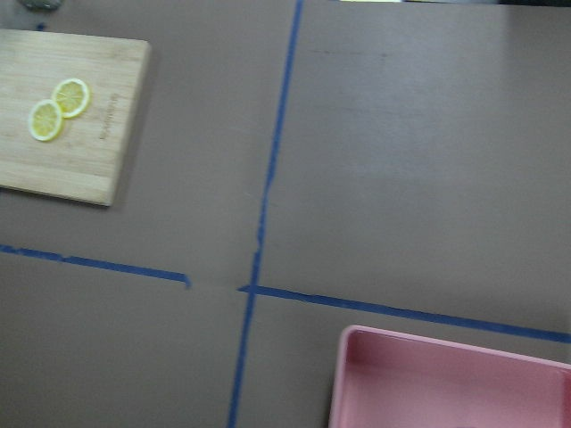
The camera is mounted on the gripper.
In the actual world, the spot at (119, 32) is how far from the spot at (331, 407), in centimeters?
Around 59.0 cm.
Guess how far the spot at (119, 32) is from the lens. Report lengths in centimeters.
I'd estimate 61.1 cm.
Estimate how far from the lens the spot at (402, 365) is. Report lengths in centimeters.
45.9 cm from the camera.
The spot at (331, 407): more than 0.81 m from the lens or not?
No
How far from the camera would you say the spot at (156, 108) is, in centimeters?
About 57.6 cm.
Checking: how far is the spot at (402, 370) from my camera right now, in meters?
Roughly 0.458 m.
